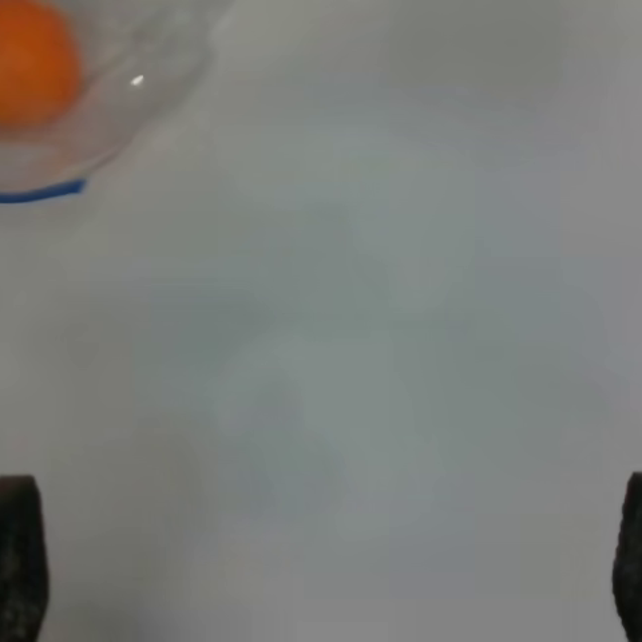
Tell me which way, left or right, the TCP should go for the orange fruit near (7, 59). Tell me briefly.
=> My answer: left.
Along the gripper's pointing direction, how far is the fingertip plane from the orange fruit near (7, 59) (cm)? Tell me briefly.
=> 32.9 cm along the approach axis.
